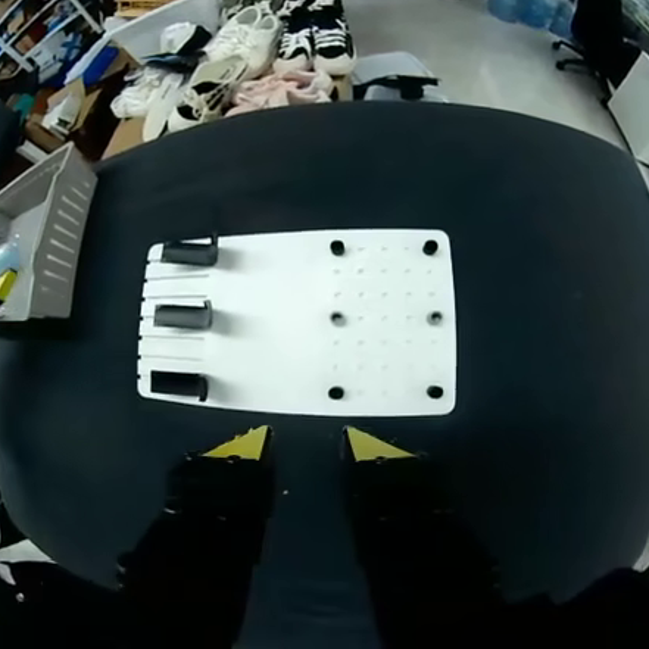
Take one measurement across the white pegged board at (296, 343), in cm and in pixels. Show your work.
True size ≈ 15.8 cm
Opposite edges: (296, 233), (296, 414)
Size in pixels = 414 − 233 = 181 px
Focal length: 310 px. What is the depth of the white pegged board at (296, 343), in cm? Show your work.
Distance from the camera = focal length × true size / size in pixels = 310 × 15.8 / 181 = 27.1 cm
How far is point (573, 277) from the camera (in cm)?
22.8
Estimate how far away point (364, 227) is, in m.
0.272
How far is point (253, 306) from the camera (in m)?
0.269
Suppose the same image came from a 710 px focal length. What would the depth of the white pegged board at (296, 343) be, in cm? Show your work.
Distance from the camera = focal length × true size / size in pixels = 710 × 15.8 / 181 = 62.0 cm
